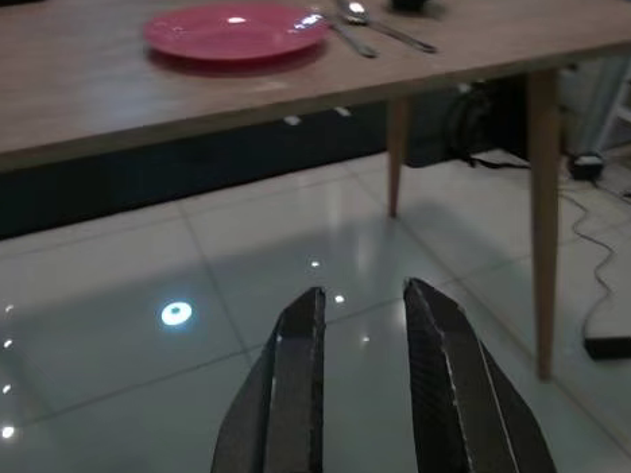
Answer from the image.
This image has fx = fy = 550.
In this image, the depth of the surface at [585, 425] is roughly 1.05 m.
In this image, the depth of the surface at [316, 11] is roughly 0.77 m.
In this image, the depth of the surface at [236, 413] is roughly 0.08 m.
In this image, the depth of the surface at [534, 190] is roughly 0.95 m.
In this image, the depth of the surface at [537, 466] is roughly 0.07 m.
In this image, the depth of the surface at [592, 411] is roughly 1.08 m.
